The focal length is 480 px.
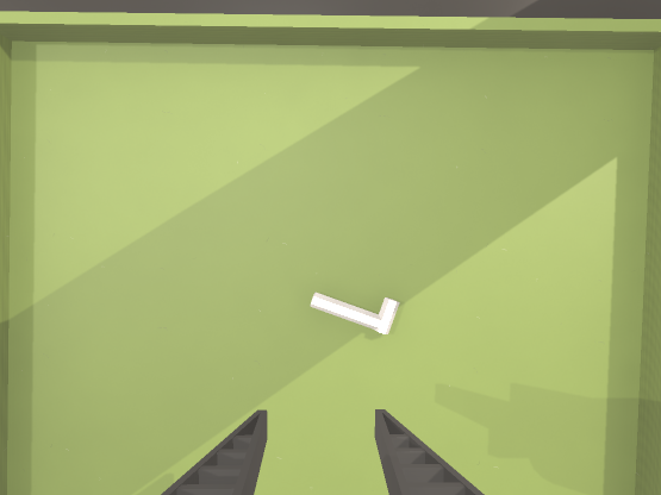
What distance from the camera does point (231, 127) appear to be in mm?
211

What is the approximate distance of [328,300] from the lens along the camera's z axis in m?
0.205

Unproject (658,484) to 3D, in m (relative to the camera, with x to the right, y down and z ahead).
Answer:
(0.132, 0.096, 0.194)

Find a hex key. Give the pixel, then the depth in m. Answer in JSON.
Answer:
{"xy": [357, 313], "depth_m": 0.204}

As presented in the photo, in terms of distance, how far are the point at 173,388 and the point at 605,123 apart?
22.0 cm

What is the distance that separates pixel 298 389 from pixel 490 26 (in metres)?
0.169

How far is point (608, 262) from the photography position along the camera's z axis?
20.8cm

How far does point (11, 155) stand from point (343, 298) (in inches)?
6.30

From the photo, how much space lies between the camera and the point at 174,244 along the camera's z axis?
21.1 centimetres

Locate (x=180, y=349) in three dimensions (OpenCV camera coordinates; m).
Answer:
(-0.066, 0.045, 0.211)

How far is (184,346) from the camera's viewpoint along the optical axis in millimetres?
211

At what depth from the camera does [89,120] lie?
0.212 metres

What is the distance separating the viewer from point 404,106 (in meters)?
0.209

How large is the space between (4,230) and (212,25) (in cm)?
12.6

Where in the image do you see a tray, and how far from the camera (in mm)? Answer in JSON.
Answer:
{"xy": [350, 189], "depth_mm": 210}

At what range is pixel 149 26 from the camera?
19.5 cm
